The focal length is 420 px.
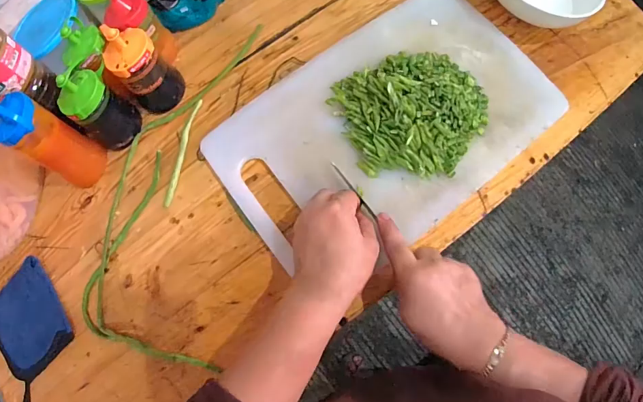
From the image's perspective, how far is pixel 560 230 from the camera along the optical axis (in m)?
1.20

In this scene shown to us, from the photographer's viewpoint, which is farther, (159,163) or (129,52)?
(159,163)

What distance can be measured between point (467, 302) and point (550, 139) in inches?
9.62

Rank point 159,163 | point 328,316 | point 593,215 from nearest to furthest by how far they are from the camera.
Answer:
point 328,316 → point 159,163 → point 593,215

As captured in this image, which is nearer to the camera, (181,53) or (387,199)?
(387,199)

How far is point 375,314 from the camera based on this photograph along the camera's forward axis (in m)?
0.51

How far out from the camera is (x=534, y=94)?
45.9 centimetres

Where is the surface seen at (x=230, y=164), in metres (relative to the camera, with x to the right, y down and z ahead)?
(-0.107, -0.043, 0.486)

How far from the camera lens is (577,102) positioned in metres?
0.46

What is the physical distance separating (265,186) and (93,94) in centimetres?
23.0

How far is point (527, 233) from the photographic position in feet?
3.96

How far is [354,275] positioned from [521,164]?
24.8 cm

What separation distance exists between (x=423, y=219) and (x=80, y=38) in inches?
18.18

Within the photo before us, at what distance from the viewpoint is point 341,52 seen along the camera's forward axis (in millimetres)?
502

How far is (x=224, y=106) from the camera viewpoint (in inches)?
20.04

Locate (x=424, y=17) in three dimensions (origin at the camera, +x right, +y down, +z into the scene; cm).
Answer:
(13.2, -24.0, 49.9)

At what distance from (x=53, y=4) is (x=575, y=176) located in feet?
4.85

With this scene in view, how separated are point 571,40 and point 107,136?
25.53 inches

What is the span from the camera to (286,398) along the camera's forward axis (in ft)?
1.11

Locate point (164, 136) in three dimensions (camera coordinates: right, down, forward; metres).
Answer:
(-0.201, -0.084, 0.508)

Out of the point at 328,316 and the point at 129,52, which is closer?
the point at 328,316

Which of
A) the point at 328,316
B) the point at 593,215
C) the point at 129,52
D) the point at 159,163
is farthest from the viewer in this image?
the point at 593,215

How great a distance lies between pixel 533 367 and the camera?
12.26 inches
